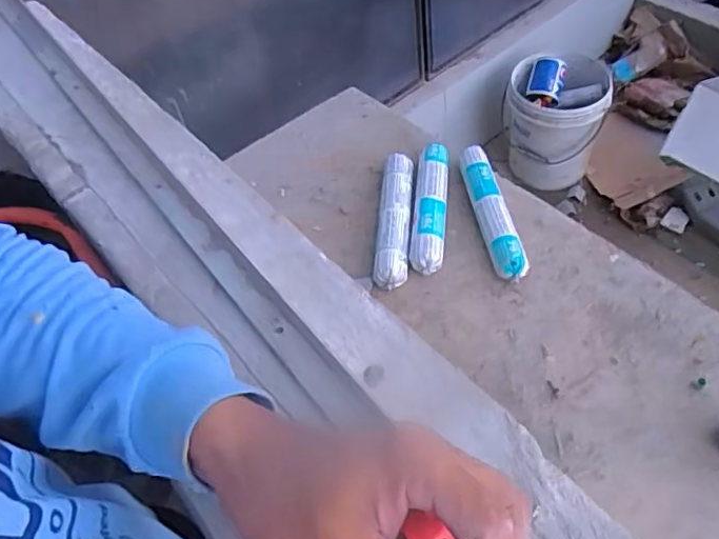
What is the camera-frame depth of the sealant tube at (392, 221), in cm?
98.9
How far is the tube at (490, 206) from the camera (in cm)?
99.2
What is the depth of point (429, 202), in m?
0.995
